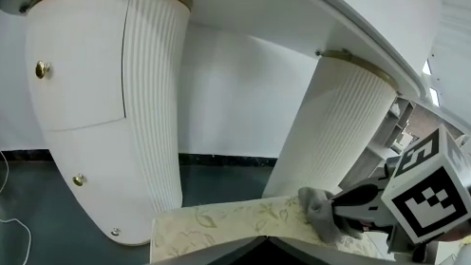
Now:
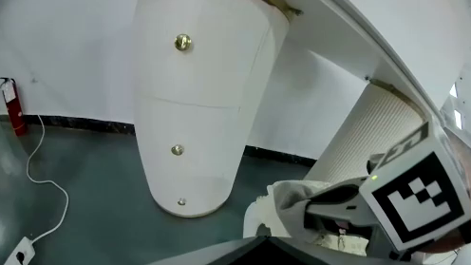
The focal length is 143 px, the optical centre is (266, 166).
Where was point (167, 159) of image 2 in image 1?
[80, 190]
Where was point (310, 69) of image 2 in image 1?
[256, 56]
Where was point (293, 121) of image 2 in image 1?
[248, 118]
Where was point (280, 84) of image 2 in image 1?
[223, 79]
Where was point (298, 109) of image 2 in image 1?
[251, 105]
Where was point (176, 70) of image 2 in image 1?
[50, 99]
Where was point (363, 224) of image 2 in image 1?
on the gripper
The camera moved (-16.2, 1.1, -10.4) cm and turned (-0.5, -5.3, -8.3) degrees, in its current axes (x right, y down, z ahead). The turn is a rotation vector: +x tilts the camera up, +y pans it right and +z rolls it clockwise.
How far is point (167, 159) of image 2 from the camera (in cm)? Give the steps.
Match in image 1: (80, 190)
Lens distortion: too large to triangulate
Depth ≈ 32.6 cm
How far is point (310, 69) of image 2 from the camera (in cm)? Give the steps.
Match in image 1: (256, 56)
Lens distortion: too large to triangulate
Depth ≈ 67.3 cm
